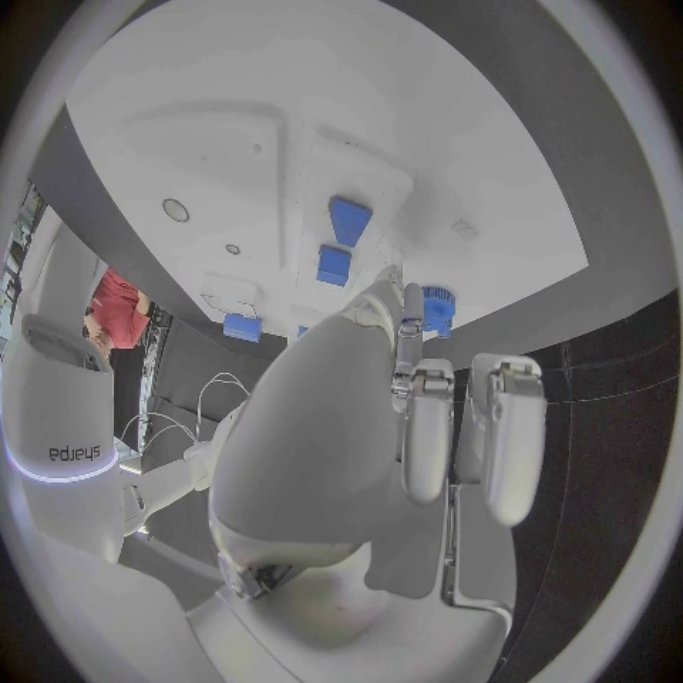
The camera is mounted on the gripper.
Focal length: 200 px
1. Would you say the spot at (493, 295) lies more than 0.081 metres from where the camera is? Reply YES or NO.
YES
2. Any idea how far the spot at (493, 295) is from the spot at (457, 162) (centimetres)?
12.9
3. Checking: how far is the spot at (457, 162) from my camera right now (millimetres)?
70
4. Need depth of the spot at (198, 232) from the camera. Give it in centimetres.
11.6
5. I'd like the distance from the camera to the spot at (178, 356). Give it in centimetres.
109.7
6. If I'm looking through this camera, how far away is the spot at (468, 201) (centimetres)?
8.7
